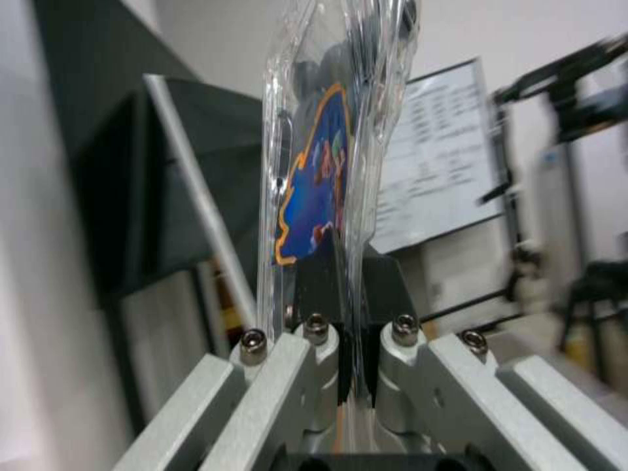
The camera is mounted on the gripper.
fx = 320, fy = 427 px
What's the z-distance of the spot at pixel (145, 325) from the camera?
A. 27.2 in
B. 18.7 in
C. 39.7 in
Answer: C
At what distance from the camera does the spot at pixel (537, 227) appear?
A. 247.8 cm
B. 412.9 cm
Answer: A
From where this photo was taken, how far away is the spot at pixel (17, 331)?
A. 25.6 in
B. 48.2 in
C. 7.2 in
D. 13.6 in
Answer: A
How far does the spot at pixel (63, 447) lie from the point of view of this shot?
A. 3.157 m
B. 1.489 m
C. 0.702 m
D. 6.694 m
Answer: C
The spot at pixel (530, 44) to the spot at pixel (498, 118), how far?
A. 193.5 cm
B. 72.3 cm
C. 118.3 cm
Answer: A
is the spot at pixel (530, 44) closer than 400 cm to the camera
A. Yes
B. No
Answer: A
